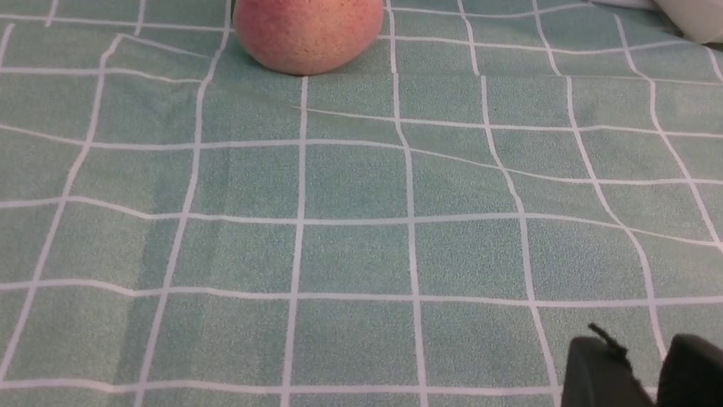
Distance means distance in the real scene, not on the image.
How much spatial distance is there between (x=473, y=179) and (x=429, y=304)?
0.070 meters

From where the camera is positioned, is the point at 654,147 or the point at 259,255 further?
the point at 654,147

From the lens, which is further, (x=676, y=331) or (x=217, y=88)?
(x=217, y=88)

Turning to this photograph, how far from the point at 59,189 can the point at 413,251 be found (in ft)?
0.481

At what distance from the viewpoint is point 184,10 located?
370 millimetres

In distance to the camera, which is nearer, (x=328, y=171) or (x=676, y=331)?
(x=676, y=331)

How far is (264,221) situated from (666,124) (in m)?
0.222

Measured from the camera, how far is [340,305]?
0.240 metres

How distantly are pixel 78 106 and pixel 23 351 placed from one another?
0.123 m

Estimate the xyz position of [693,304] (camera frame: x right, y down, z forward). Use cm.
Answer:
(13.3, 4.0, 25.1)

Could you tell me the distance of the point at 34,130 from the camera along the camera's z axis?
287 mm

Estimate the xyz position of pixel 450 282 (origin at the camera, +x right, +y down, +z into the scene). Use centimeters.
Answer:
(3.6, 3.2, 25.3)

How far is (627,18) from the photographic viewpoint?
410 mm

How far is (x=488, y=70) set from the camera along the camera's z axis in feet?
1.182

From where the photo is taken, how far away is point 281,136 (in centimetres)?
29.4

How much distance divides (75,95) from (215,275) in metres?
0.122

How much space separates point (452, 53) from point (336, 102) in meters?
0.086

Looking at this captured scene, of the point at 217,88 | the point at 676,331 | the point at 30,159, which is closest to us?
the point at 676,331

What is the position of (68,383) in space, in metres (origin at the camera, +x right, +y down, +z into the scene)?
(-0.095, 0.059, 0.213)

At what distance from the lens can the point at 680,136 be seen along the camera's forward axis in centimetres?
33.2

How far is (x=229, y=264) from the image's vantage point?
0.250m

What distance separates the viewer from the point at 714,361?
0.330 ft

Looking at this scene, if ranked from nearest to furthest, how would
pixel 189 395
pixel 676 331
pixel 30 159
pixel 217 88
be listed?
1. pixel 189 395
2. pixel 676 331
3. pixel 30 159
4. pixel 217 88
